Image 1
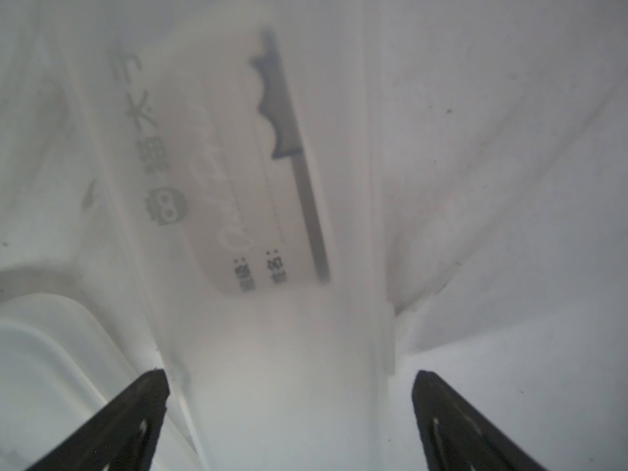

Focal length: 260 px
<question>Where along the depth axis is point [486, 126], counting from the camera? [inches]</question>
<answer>3.2in</answer>
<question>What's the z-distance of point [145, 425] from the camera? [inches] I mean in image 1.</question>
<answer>3.1in</answer>
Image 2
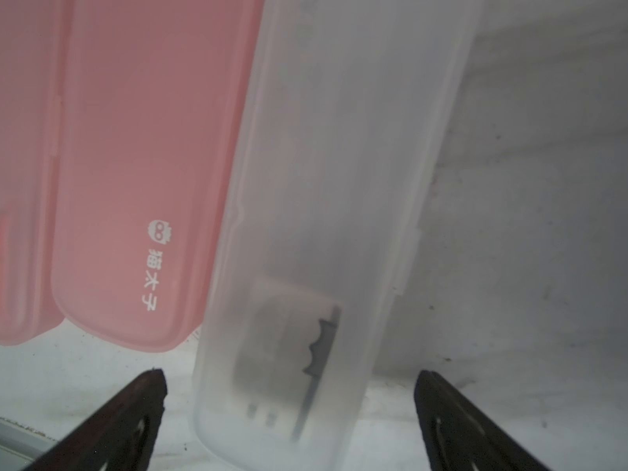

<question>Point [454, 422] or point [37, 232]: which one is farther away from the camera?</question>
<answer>point [37, 232]</answer>
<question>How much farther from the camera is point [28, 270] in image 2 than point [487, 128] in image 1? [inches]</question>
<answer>1.4in</answer>
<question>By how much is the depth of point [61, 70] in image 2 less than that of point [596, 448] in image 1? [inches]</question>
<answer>1.1in</answer>
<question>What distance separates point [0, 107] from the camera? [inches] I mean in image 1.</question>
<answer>2.7in</answer>
